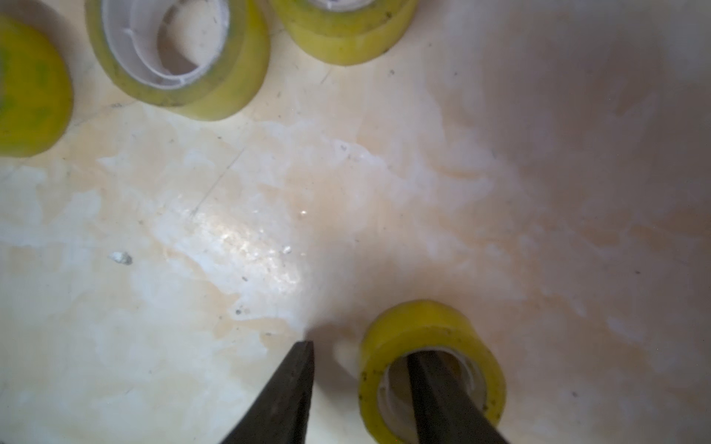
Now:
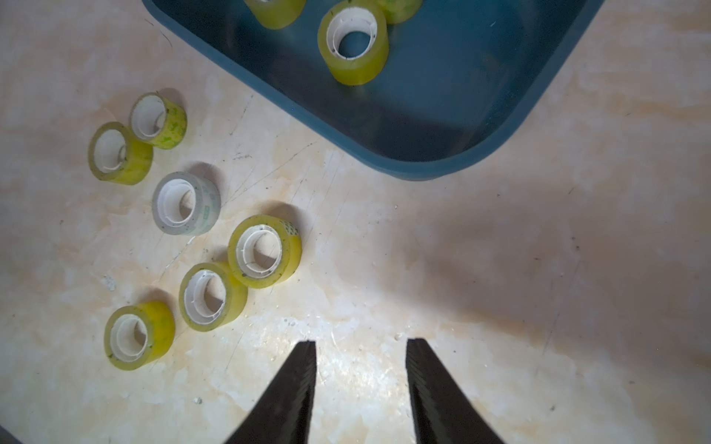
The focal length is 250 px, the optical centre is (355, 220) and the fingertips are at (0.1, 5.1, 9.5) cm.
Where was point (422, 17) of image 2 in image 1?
out of view
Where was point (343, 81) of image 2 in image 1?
out of view
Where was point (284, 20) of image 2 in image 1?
out of view
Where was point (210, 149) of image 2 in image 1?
out of view
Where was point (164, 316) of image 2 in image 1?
[44, 62]
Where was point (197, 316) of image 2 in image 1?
[138, 67]
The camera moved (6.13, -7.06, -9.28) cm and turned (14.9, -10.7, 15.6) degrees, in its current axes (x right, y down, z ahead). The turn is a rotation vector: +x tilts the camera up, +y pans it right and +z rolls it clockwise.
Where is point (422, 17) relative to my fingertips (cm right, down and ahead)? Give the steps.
Match in image 1: out of view, so can't triangulate
Depth by eye ~ 18.2 cm
Right of the camera ~ 4.9 cm
Down from the camera ~ -13.8 cm
From the fingertips = (right, down, depth) - fingertips = (4.9, -13.8, 18.2) - (0.1, 5.1, 9.5) = (4.8, -18.9, 8.7) cm
Would closing now pinch that exact spot? no
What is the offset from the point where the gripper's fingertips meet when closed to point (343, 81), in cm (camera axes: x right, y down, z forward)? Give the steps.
Match in image 1: out of view, so can't triangulate
Depth by eye ~ 18.6 cm
Right of the camera ~ -0.9 cm
Down from the camera ~ -9.7 cm
From the fingertips = (right, down, depth) - fingertips = (-0.9, -9.7, 18.6) - (0.1, 5.1, 9.5) = (-1.0, -14.8, 9.1) cm
Would closing now pinch that exact spot? no
